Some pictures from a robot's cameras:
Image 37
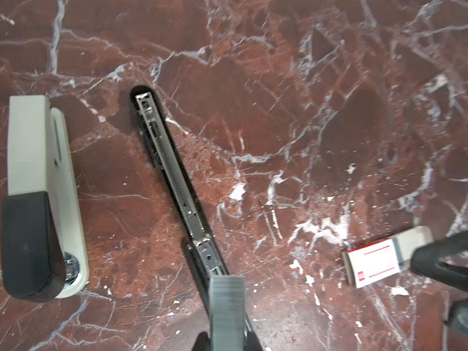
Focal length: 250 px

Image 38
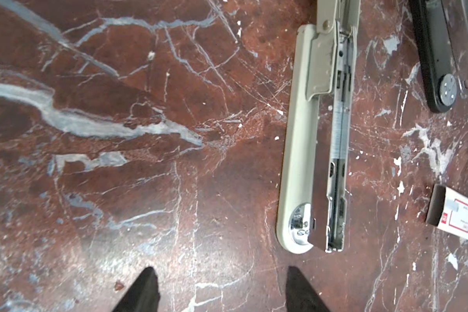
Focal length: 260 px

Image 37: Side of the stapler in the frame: left.
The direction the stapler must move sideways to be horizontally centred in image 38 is left.
